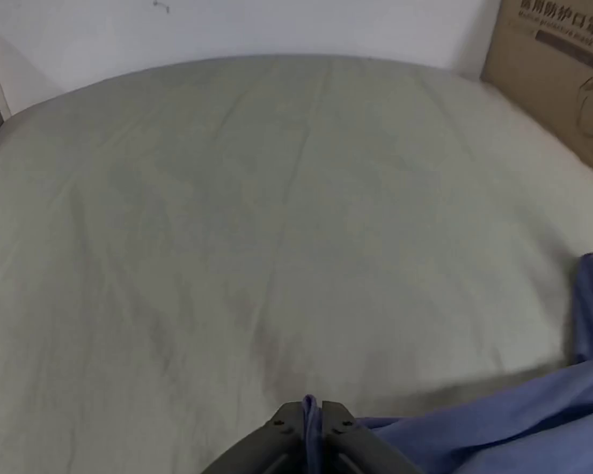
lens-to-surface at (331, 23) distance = 68.0 centimeters.
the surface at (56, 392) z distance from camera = 14.1 centimeters.
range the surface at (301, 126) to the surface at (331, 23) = 52.8 centimeters.
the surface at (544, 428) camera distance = 12.8 centimeters.
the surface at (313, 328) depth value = 18.2 centimeters.
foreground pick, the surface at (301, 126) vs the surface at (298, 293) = The surface at (298, 293).
